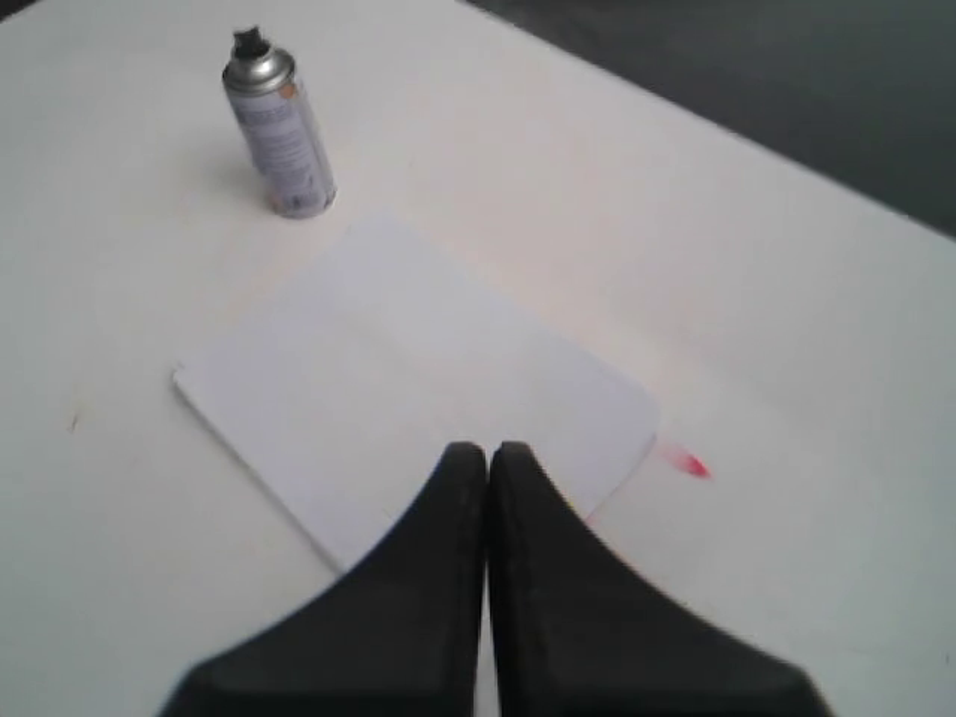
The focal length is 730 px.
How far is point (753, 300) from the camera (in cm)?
58.5
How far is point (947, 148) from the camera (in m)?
0.83
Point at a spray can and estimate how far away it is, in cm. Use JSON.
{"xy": [277, 132], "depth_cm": 61.2}
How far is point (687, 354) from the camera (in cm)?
56.1
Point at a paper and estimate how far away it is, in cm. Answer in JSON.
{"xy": [405, 374], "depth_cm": 56.7}
